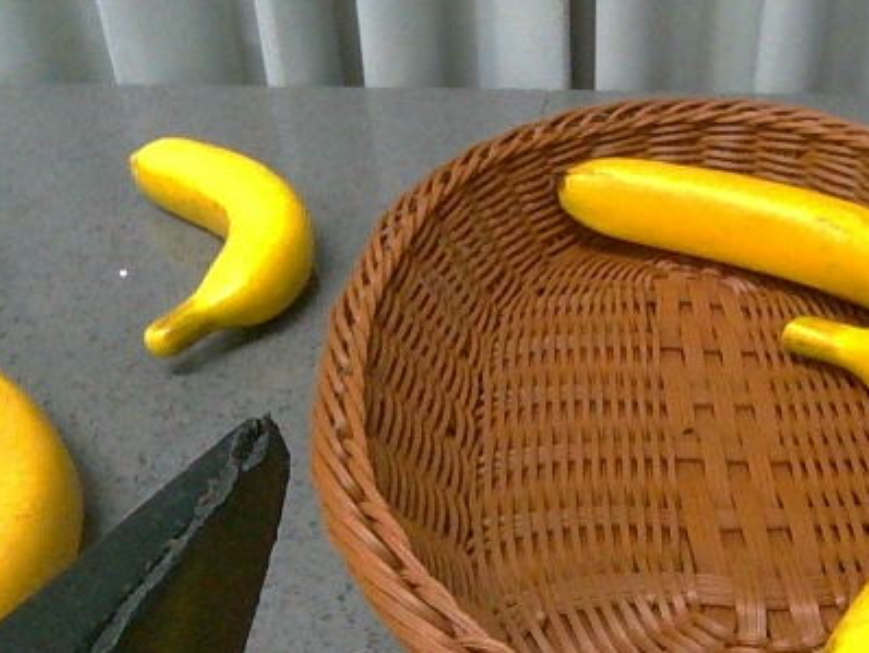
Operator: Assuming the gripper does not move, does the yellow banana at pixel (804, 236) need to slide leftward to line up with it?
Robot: yes
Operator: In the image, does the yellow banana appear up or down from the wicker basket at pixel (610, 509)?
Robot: up
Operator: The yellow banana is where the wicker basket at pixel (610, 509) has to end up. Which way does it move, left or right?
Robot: right
